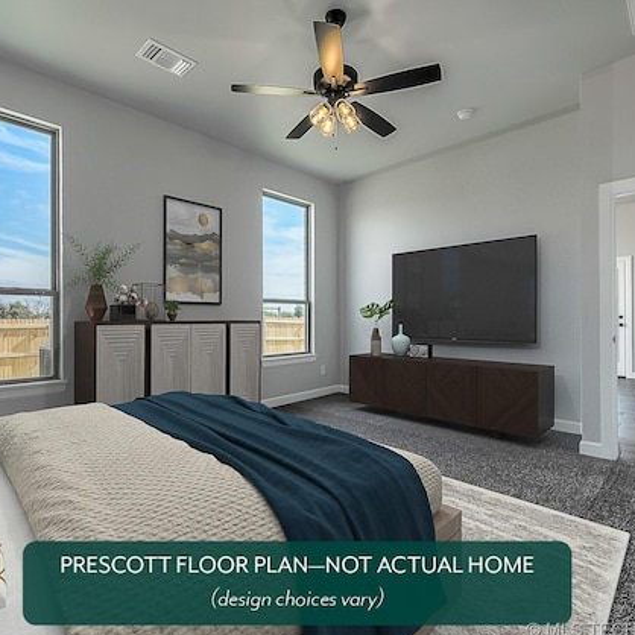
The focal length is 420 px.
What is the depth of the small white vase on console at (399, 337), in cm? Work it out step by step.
Endpoints: (401, 323), (400, 356)
Actual size ≈ 36.3 cm
Size in the image = sqrt((401 - 400)^2 + (356 - 323)^2) = 33 px
Distance from the camera = focal length * actual size / size in the image = 420 * 36.3 / 33 = 462.0 cm
